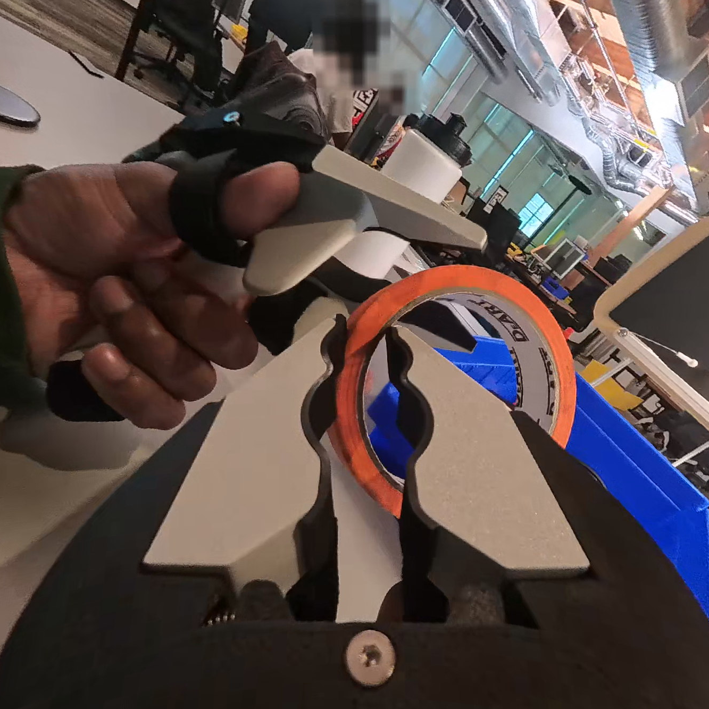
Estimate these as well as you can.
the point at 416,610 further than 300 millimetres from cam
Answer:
No.
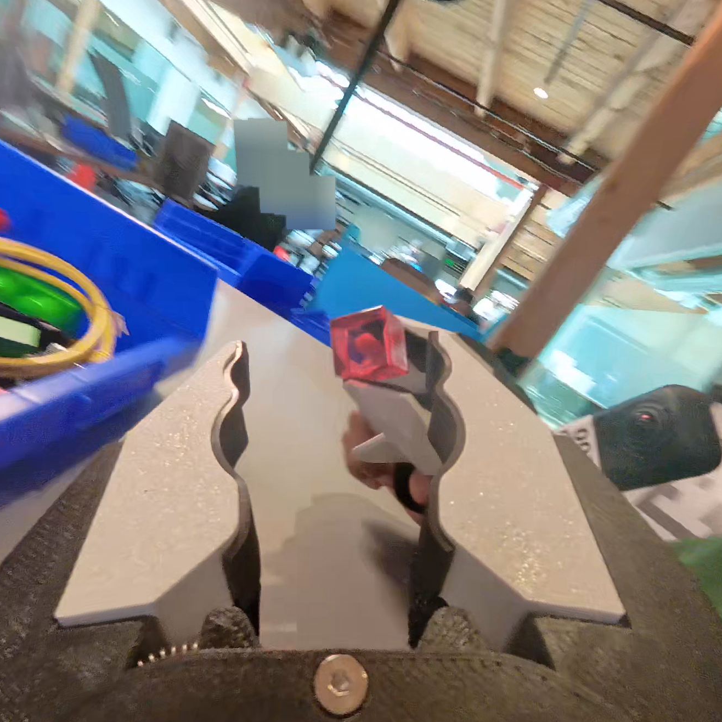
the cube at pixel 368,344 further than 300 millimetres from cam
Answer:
No.
